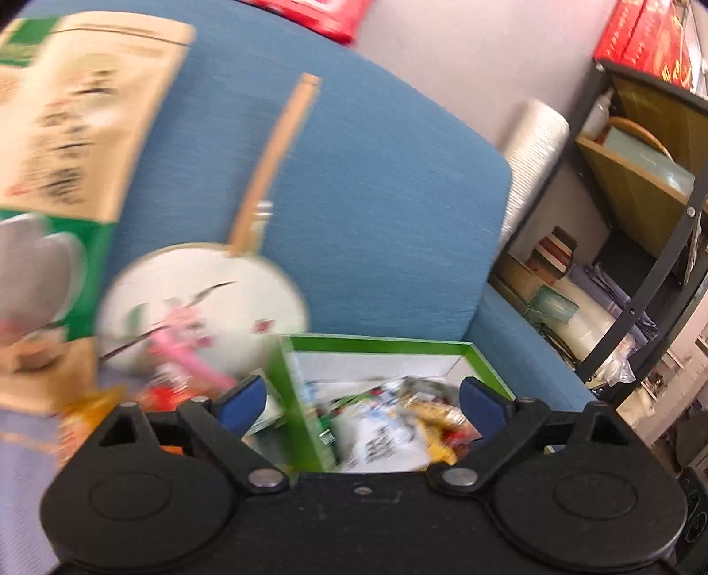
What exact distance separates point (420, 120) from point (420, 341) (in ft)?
0.82

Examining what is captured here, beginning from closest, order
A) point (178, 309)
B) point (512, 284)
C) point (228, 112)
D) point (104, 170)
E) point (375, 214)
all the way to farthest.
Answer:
point (104, 170) < point (228, 112) < point (178, 309) < point (375, 214) < point (512, 284)

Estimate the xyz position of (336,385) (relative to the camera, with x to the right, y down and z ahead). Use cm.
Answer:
(-3.1, 9.0, 35.5)

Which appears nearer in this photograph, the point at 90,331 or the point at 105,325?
the point at 90,331

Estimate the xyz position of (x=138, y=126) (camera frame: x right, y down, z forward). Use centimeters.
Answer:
(-14.4, -11.4, 15.0)

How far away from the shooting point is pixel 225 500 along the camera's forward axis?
50mm

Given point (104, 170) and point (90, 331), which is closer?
point (104, 170)

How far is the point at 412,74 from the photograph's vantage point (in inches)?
12.92

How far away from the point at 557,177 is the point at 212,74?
0.61m

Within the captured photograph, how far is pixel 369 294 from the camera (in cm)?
34.1

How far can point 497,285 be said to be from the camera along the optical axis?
0.57m

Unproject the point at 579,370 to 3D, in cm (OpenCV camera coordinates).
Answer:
(32.0, 9.8, 40.6)

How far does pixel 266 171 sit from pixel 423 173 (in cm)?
18.0

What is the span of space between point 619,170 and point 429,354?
47.7 centimetres

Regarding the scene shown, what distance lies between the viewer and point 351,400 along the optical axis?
0.27m

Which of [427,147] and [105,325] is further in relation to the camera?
[427,147]

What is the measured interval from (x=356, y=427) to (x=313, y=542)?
0.693ft

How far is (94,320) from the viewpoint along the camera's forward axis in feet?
0.61

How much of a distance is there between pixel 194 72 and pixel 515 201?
1.473 feet

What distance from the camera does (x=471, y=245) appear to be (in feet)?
1.31

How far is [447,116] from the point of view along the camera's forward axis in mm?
330

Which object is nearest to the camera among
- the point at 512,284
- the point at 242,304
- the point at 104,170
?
the point at 104,170

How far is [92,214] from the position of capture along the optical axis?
5.92 inches
